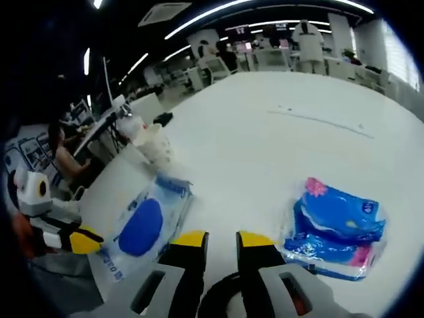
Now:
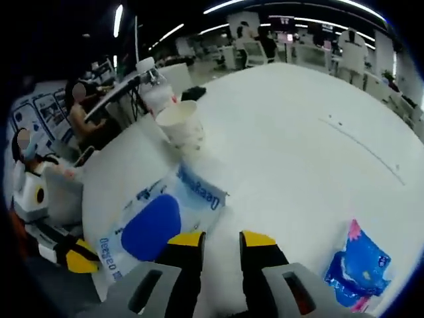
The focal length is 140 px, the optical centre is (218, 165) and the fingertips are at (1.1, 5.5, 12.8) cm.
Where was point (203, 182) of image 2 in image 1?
[173, 180]
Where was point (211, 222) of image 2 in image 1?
[181, 209]
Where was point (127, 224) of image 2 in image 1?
[122, 230]
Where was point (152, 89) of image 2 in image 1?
[125, 120]
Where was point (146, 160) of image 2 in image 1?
[131, 180]
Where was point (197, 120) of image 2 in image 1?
[163, 136]
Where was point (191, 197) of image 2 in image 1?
[167, 195]
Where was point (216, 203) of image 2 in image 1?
[183, 193]
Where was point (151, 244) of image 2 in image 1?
[143, 240]
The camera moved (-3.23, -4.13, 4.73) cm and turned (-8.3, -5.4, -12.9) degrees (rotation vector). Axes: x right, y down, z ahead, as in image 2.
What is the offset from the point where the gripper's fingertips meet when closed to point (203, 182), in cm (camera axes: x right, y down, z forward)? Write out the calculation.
Same point in image 1: (173, 180)
Lens distortion: small
With the camera's turn undone = (173, 180) rotated by (8.3, 5.4, 12.9) degrees = (187, 151)
Parallax in y = 151 - 182 = -31 px
Pixels from centre = 151 - 165 = -14 px
Depth = (focal length * move down - pixels from centre * move ahead) / parallax = (140 * (-4.13) - (-14) * 4.73) / (-31) = (-578.2 - (-66.22)) / (-31) = -511.98 / (-31) = 16.5 cm
Right of the camera = (x - centre x) * depth / focal length = (203 - 218) * 16.5 / 140 = -1.8 cm
Down from the camera = (y - centre y) * depth / focal length = (182 - 165) * 16.5 / 140 = 2.0 cm
Offset = (right, down, depth) - fingertips = (-1.8, 2.0, 16.5) - (1.1, 5.5, 12.8) = (-2.9, -3.5, 3.7) cm
Would closing now pinch that exact spot? no
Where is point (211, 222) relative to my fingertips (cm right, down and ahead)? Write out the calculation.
Same point in image 1: (181, 209)
Lens distortion: small
With the camera's turn undone = (181, 209) rotated by (8.3, 5.4, 12.9) degrees = (189, 180)
Parallax in y = 180 - 222 = -42 px
Pixels from centre = 180 - 165 = 15 px
Depth = (focal length * move down - pixels from centre * move ahead) / parallax = (140 * (-4.13) - 15 * 4.73) / (-42) = (-578.2 - 70.95) / (-42) = -649.15 / (-42) = 15.5 cm
Right of the camera: about -0.8 cm
Down from the camera: about 6.8 cm
Offset = (right, down, depth) - fingertips = (-0.8, 6.8, 15.5) - (1.1, 5.5, 12.8) = (-1.9, 1.3, 2.7) cm
Would closing now pinch that exact spot? no
